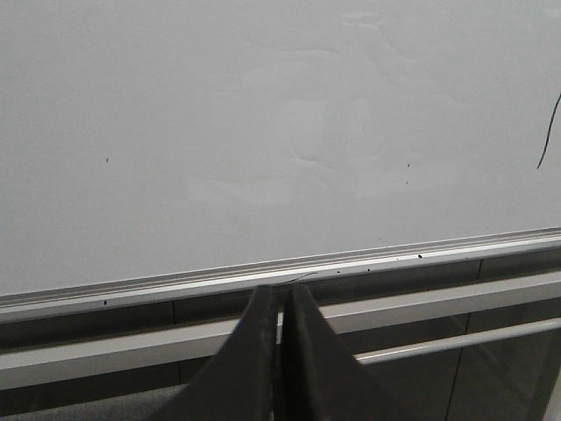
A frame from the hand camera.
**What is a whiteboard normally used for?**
It is used for writing and drawing with erasable markers.

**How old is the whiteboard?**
I can't tell its age from the photo.

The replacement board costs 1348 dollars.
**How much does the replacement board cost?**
The replacement board costs 1348 dollars.

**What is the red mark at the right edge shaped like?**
The mark is black, a thin curved line.

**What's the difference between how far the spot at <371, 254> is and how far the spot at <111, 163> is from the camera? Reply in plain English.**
From the viewpoint, the spot at <371, 254> is farther than the spot at <111, 163> by approximately 0.07 m.

